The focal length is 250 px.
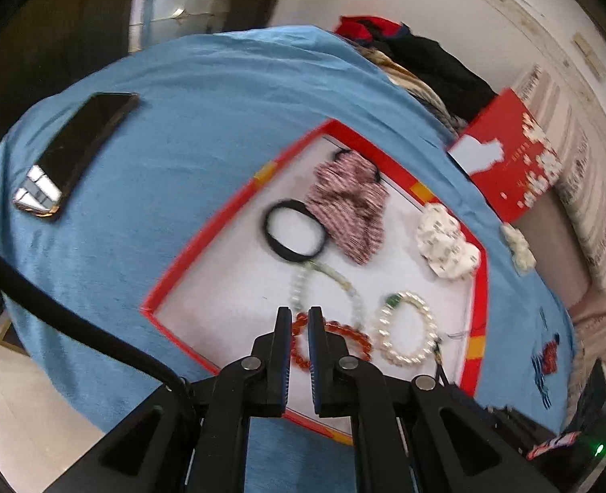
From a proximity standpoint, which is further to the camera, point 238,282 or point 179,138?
point 179,138

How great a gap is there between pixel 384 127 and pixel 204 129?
27.8 centimetres

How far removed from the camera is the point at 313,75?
35.4cm

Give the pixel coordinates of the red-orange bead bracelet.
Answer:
(348, 330)

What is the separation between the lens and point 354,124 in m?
0.313

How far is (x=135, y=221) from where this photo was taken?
5.67 inches

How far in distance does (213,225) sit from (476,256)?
243 mm

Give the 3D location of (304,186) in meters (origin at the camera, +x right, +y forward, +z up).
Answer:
(0.001, 0.213, 0.053)

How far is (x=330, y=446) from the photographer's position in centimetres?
12.7

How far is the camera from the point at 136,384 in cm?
10.5

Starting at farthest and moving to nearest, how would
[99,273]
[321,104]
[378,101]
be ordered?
[378,101] > [321,104] > [99,273]

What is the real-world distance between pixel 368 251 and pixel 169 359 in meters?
0.162

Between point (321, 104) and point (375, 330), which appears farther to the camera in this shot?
point (321, 104)

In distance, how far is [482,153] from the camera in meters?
0.391

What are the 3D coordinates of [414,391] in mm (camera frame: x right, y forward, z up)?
(35, 61, -44)

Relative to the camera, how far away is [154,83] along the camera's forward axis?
209 millimetres

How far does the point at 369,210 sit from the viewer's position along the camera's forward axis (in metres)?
0.186

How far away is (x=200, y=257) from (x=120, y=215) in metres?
0.073
